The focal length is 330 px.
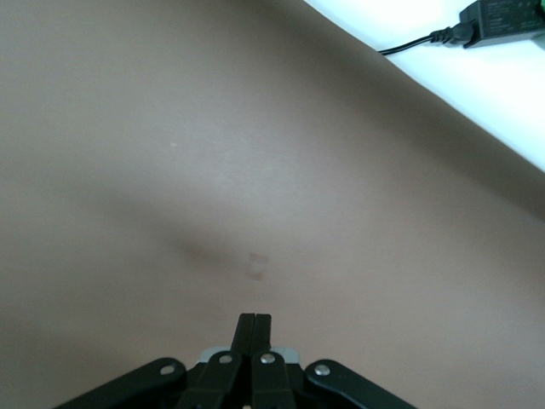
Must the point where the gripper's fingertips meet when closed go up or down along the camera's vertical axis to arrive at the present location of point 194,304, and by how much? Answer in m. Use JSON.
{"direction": "down", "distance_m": 0.044}

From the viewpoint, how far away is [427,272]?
1.339ft

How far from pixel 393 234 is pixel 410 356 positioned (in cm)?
15.9

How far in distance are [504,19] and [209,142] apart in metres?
0.35

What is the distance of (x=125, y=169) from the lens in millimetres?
343

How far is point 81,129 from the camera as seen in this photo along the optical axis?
0.33 m

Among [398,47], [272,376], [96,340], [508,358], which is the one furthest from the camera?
[508,358]

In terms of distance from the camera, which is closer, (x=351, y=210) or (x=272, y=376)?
(x=272, y=376)

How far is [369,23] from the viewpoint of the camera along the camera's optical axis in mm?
372

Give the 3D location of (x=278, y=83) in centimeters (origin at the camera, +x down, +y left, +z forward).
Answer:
(-13.7, -0.4, 36.1)

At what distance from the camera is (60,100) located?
1.074 feet

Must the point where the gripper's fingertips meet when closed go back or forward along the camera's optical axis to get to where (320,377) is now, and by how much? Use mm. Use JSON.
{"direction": "back", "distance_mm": 60}

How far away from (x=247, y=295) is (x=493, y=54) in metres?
0.41

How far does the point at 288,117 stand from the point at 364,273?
8.01 inches

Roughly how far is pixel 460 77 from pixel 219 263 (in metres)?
0.36

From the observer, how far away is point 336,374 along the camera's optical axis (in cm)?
10.6

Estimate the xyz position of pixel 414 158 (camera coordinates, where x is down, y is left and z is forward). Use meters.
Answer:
(-0.059, -0.167, 0.394)

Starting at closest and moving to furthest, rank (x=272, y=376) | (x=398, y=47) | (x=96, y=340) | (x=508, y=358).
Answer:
(x=272, y=376)
(x=96, y=340)
(x=398, y=47)
(x=508, y=358)

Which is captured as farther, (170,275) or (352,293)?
(352,293)

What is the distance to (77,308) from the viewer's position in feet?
1.13

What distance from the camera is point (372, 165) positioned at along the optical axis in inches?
15.19

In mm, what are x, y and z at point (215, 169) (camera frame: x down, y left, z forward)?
(-41, 64, 358)

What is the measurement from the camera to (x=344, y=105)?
0.38 metres

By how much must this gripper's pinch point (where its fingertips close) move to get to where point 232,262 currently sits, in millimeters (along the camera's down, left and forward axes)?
(-2, 37, 204)

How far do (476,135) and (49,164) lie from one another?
0.48 metres

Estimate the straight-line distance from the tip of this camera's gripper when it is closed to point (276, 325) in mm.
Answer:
230
